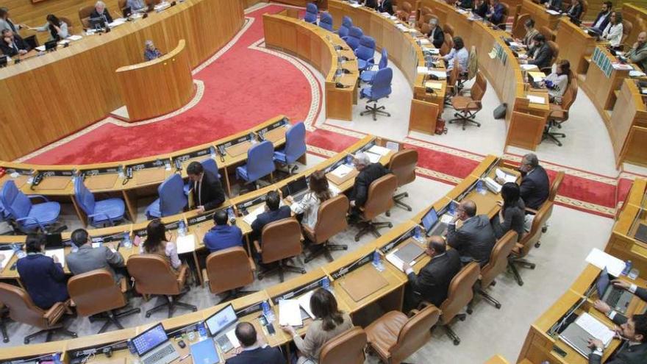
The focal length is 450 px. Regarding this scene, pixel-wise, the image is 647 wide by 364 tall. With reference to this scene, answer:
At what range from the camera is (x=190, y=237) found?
5.37 m

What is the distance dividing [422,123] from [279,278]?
452cm

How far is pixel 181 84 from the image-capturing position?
394 inches

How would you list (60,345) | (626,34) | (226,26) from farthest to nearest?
(226,26)
(626,34)
(60,345)

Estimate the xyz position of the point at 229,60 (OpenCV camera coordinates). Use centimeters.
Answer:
(-257, -332, 1245)

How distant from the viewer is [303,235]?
230 inches

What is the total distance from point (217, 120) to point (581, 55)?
844cm

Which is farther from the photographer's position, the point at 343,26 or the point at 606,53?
the point at 343,26

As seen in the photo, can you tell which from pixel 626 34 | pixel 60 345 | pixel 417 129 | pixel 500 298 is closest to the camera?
pixel 60 345

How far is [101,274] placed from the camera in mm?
4512

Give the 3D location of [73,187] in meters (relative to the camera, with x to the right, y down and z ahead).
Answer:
(-3.49, 0.08, 6.36)

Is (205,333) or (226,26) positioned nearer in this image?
(205,333)

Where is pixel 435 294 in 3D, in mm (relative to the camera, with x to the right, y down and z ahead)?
(1100, 1103, 4461)

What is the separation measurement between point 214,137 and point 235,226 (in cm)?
430

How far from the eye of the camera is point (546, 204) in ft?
17.7

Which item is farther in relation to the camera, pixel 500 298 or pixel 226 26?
pixel 226 26

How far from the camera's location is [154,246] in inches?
191

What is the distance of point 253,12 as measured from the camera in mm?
16531

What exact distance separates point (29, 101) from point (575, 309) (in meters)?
9.30

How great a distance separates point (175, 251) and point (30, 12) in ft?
31.5

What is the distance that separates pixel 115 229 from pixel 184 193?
4.29 feet

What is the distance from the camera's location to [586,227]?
21.1ft

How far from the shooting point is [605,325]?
416cm
